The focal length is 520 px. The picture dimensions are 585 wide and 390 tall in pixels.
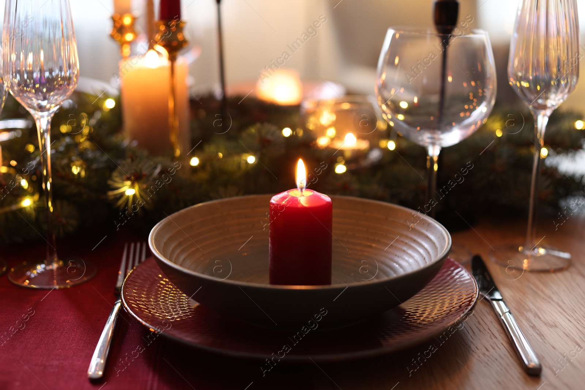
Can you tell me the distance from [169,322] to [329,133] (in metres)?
0.47

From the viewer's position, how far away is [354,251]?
541 millimetres

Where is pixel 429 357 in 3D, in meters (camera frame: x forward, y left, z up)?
(0.43, -0.11, -0.14)

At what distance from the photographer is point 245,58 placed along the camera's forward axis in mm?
3361

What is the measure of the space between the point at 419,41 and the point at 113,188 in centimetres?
44

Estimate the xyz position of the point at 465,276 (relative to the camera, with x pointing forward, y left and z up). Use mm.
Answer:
(498, -167, -78)

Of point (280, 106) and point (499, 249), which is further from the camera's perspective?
point (280, 106)

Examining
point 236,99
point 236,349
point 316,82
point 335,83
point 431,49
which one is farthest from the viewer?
point 335,83

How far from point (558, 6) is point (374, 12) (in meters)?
2.07

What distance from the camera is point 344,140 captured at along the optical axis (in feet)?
2.67

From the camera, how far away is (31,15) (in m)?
0.53

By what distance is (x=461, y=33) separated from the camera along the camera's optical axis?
24.1 inches

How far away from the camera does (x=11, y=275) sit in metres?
0.59

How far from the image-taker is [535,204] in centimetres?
67

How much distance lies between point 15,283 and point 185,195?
0.22m

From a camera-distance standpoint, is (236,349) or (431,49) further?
(431,49)

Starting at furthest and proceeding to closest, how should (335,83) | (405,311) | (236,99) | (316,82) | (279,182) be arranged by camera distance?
(335,83) > (316,82) > (236,99) > (279,182) > (405,311)

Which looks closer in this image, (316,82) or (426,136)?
(426,136)

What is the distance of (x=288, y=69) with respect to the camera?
3180 mm

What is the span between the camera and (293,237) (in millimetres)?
460

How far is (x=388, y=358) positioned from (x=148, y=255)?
329mm

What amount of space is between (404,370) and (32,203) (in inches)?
20.4

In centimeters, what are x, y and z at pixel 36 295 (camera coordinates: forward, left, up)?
(55, 27, -11)
